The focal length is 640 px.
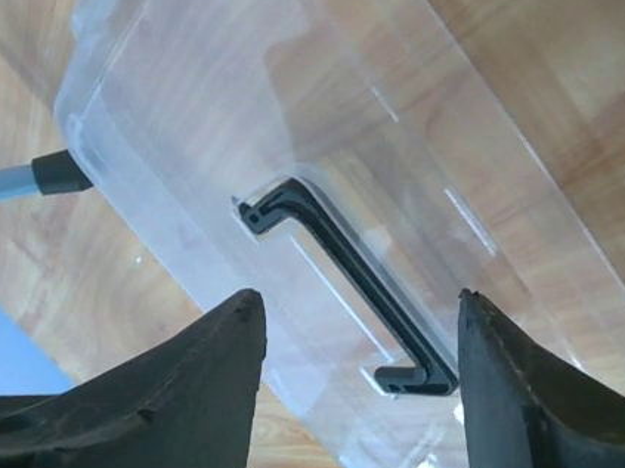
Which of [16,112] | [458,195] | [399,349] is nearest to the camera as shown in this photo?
[458,195]

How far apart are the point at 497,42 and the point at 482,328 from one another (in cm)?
6.0

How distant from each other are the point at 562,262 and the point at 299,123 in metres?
0.085

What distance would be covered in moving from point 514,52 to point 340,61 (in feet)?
0.163

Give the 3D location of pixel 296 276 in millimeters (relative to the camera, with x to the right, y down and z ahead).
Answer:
(-6, 17, 253)

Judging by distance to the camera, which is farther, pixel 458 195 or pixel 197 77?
pixel 197 77

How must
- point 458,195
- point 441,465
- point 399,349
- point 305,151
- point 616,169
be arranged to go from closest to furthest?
point 616,169 → point 458,195 → point 305,151 → point 399,349 → point 441,465

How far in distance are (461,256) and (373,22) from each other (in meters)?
0.069

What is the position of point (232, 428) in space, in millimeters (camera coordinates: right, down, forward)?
(-14, 34, 114)

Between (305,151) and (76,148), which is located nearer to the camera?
(305,151)

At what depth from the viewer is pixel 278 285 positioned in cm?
26.7

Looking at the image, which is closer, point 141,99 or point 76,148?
point 141,99

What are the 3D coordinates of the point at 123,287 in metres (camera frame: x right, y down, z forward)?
(-0.118, 0.033, 0.415)

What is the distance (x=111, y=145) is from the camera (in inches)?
11.21

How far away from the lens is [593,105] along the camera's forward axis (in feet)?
0.399

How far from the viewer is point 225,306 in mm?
134

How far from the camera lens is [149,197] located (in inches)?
11.56

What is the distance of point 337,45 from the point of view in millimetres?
159

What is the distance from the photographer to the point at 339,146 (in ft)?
0.603

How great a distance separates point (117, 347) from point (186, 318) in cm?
18.6

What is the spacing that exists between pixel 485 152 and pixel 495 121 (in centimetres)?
1.0

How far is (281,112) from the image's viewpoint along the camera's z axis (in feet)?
0.632

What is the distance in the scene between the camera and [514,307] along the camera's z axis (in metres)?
0.176
